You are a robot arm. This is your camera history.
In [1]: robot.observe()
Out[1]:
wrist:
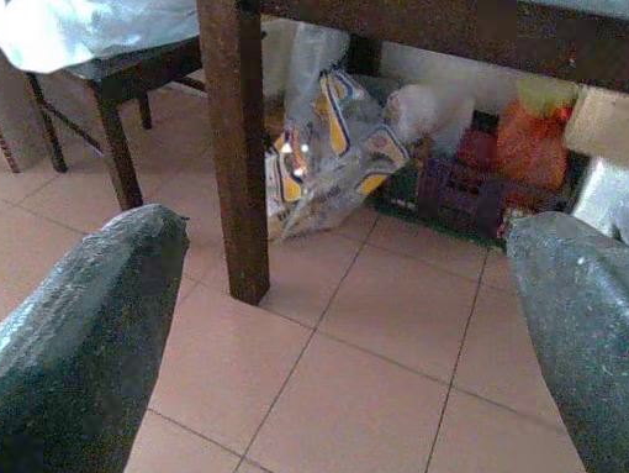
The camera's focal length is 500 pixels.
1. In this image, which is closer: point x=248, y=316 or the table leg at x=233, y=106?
the table leg at x=233, y=106
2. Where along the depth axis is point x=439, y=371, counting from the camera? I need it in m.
0.930 m
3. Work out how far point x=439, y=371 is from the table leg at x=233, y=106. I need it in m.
0.596 m
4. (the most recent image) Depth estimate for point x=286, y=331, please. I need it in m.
0.978 m
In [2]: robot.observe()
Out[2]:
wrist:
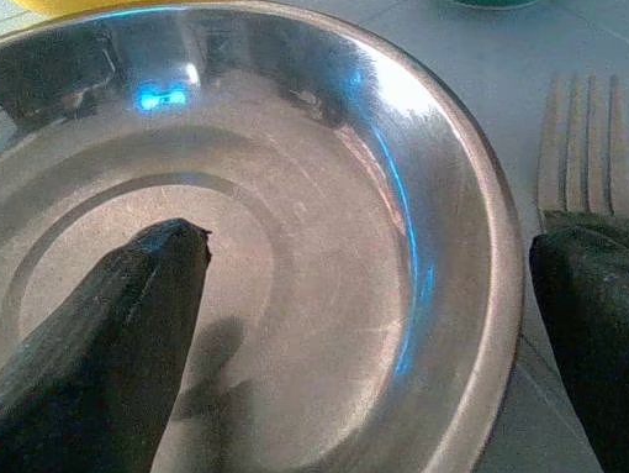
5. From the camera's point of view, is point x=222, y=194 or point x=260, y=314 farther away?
point x=222, y=194
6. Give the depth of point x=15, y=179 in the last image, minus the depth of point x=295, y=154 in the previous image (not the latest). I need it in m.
-0.986 m
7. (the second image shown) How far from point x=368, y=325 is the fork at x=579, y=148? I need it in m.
0.079 m
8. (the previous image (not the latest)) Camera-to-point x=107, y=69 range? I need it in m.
0.869 m
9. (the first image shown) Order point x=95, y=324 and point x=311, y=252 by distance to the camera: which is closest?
point x=95, y=324
